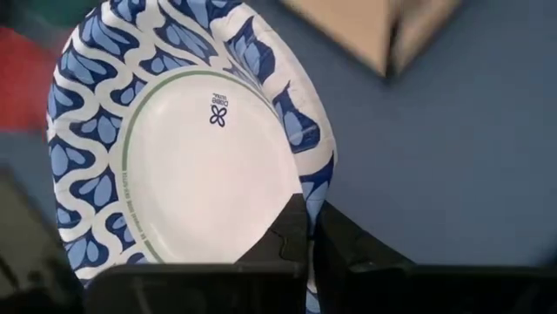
Of the two, the spot at pixel (111, 52) and the spot at pixel (325, 167), the farther is the spot at pixel (111, 52).
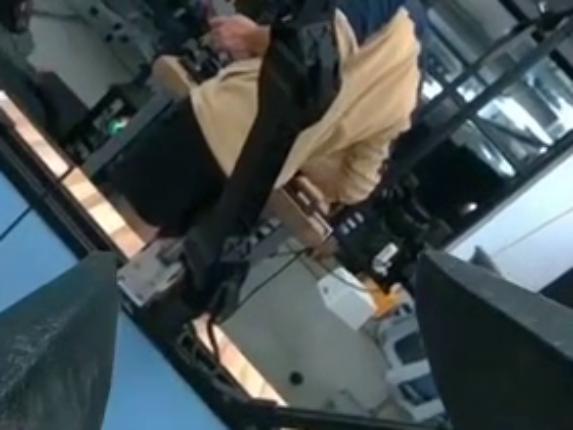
Of the two, the spot at pixel (387, 234) and the spot at pixel (138, 27), the farther is the spot at pixel (138, 27).
